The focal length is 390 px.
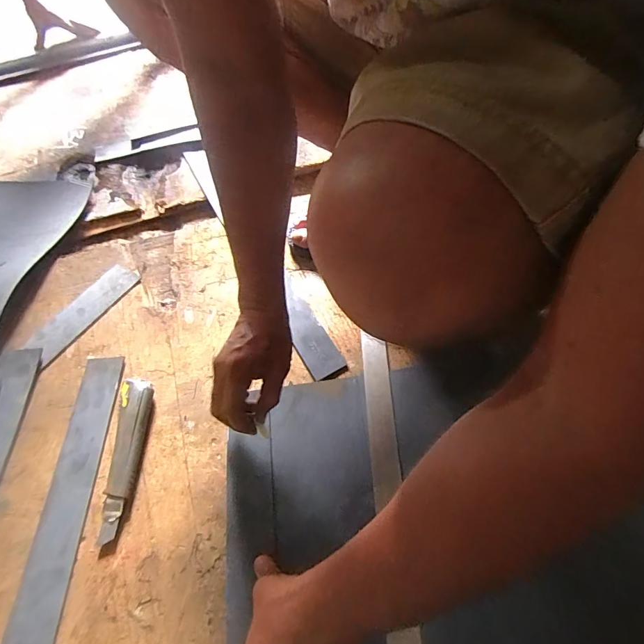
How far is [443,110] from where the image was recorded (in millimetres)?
159

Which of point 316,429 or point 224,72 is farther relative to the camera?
point 316,429

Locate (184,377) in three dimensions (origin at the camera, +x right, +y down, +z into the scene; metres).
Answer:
(-0.181, 0.074, 0.516)

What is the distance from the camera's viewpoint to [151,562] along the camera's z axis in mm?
404

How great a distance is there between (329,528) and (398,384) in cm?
18.4

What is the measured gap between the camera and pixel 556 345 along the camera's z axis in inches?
6.74

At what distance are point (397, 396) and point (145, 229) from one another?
52.3 cm

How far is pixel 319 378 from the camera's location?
20.04 inches

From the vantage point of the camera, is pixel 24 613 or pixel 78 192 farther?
pixel 78 192

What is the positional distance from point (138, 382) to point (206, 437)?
0.113 m

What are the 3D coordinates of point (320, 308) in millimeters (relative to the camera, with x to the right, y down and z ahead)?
(-1, -20, 571)

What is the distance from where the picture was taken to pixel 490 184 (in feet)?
0.502

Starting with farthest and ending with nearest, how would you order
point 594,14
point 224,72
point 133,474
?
1. point 133,474
2. point 224,72
3. point 594,14

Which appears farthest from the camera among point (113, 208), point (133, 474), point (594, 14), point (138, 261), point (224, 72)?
point (113, 208)

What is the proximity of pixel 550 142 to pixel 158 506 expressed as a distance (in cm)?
47.6

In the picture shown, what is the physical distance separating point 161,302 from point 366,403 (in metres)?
0.339

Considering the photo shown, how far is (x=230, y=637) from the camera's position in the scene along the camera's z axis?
0.363 metres

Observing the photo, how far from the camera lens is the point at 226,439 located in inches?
18.47

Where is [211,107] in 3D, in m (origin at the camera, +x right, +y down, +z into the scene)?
(-0.102, -0.199, 0.362)

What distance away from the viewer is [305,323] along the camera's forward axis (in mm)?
552

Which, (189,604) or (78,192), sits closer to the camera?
(189,604)

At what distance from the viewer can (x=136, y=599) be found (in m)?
0.388

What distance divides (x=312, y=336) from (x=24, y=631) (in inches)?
16.47
